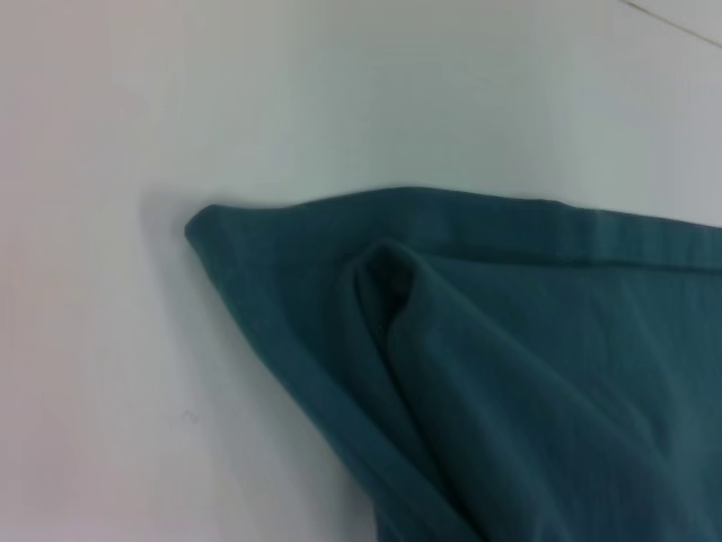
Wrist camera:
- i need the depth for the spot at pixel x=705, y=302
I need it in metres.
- 0.333 metres
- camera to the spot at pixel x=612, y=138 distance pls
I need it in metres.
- 0.335 metres
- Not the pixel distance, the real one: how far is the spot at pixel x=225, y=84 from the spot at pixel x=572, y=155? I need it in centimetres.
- 16.6 centimetres
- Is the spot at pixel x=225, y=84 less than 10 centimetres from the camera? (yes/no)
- no
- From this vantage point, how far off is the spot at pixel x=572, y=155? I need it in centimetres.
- 31.8 centimetres
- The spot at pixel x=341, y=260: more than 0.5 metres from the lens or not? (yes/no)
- no
